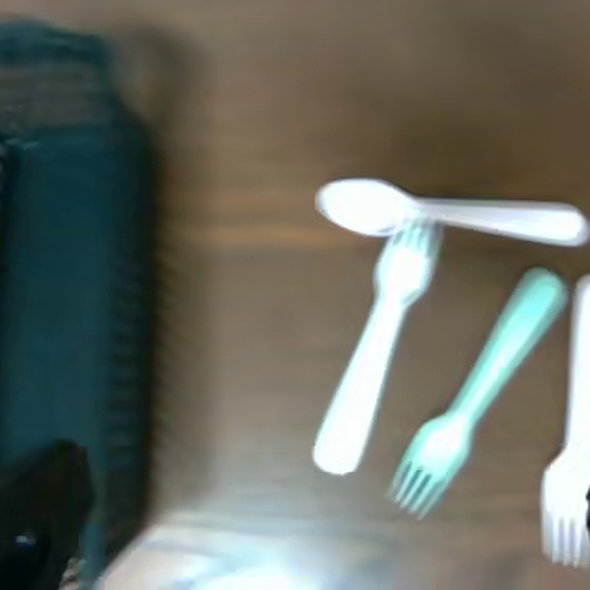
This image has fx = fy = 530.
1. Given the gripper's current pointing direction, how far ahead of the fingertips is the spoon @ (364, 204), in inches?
around 10.2 in
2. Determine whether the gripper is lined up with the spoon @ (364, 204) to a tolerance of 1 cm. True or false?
false
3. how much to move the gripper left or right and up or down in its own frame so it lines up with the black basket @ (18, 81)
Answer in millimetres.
left 183 mm, up 56 mm
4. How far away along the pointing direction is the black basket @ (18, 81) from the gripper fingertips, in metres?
around 0.250 m
